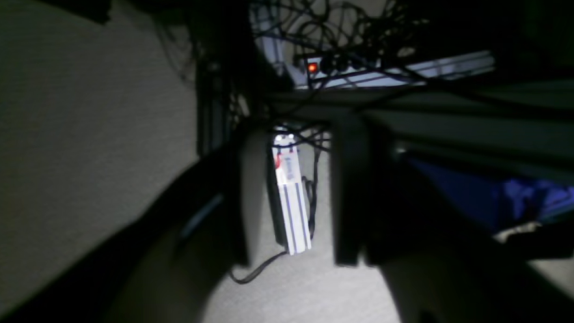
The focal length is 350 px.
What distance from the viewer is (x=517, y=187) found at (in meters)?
0.246

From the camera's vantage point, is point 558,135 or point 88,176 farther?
point 88,176

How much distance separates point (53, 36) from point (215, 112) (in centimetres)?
34.2

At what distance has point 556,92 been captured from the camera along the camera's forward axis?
0.203 m

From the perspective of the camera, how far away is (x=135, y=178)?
0.817m

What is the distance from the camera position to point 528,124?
21.8 cm

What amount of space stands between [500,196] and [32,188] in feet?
2.809

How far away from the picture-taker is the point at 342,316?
105.8 cm

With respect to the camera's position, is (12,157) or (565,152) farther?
(12,157)

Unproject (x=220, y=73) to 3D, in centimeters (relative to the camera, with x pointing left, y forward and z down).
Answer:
(15.1, 83.0, -20.2)

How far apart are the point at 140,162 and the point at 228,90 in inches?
10.04

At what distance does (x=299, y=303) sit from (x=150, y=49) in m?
0.765

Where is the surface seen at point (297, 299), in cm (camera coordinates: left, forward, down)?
(-3.2, 101.1, 40.0)

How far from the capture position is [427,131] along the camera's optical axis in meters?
0.283

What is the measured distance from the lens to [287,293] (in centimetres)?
99.9

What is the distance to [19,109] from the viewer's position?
738 mm

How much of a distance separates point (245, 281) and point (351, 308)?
0.350 meters

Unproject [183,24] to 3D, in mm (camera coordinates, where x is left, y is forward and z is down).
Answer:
(223, 796, -299)

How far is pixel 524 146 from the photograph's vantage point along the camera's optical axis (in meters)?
0.223

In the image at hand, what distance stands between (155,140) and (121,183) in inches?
4.79

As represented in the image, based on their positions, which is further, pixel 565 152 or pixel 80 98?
pixel 80 98
